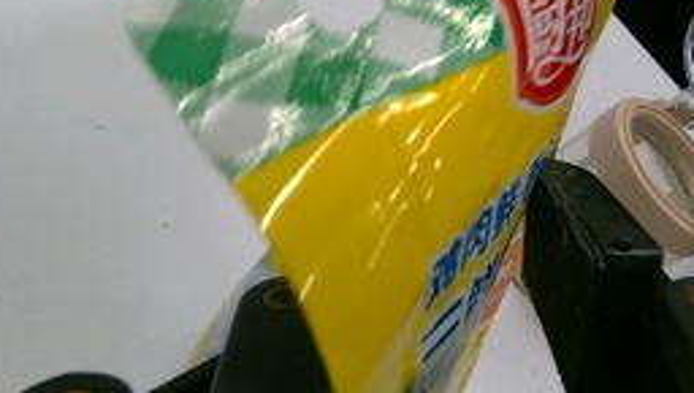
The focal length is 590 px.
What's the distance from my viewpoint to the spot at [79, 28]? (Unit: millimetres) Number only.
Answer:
255
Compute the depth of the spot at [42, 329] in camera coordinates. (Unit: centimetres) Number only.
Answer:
19.2
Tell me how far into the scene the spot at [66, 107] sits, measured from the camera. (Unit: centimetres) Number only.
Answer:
23.4
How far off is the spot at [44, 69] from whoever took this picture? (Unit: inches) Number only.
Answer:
9.4
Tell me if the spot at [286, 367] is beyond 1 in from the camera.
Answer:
yes
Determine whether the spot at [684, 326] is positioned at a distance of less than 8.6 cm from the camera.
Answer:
yes
